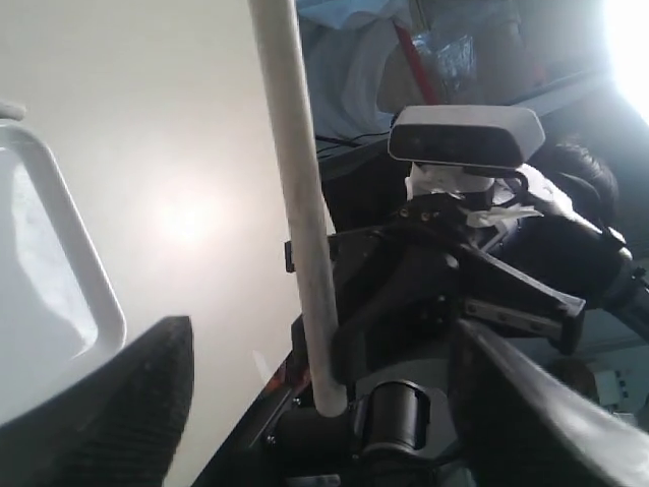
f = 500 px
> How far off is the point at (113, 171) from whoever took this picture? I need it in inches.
17.4 in
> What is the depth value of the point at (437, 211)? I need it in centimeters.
23.8 cm
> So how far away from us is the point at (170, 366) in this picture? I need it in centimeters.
10.3 cm
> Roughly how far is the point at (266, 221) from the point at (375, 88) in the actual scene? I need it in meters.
1.075 m
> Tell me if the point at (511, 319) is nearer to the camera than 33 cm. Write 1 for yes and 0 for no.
1
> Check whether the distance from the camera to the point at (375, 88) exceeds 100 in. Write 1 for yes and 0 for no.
0
